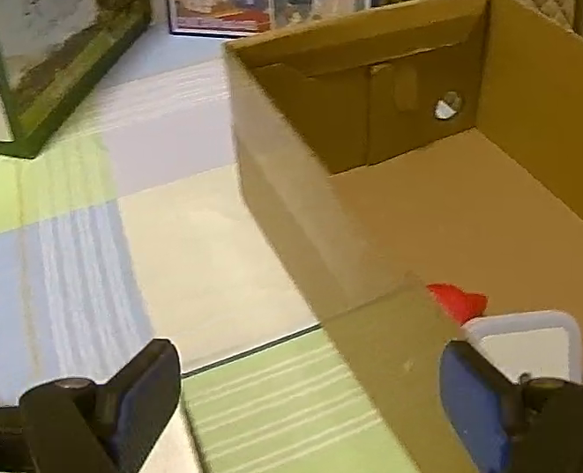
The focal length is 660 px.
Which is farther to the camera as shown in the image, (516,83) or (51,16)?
(51,16)

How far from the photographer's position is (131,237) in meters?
0.462

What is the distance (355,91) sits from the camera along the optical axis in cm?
45.6

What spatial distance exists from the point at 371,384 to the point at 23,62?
0.376 meters

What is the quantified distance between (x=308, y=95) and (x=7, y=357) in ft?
0.868

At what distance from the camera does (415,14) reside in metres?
0.436

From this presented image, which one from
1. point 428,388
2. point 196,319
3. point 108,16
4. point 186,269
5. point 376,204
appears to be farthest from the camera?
point 108,16

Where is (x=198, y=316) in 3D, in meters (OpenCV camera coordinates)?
(-0.058, 0.050, 0.408)

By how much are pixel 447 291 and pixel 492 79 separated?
22.3 centimetres

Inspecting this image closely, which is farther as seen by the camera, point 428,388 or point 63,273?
point 63,273

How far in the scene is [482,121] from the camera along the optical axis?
1.730ft

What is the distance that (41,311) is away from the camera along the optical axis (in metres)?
0.412

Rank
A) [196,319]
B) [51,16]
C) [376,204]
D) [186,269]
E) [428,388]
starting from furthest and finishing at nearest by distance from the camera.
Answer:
[51,16]
[376,204]
[186,269]
[196,319]
[428,388]

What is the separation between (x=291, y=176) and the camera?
346mm

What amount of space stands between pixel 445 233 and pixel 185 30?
1.287 ft

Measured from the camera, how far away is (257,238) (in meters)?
0.457

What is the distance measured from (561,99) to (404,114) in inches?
4.76

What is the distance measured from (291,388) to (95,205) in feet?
0.728

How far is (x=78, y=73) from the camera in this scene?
58.4 centimetres

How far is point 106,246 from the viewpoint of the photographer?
1.498 feet

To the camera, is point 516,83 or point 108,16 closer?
point 516,83

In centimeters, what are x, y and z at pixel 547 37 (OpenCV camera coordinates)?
(17.7, -13.7, 41.7)

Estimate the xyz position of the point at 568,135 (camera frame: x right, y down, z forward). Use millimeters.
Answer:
(197, -71, 436)
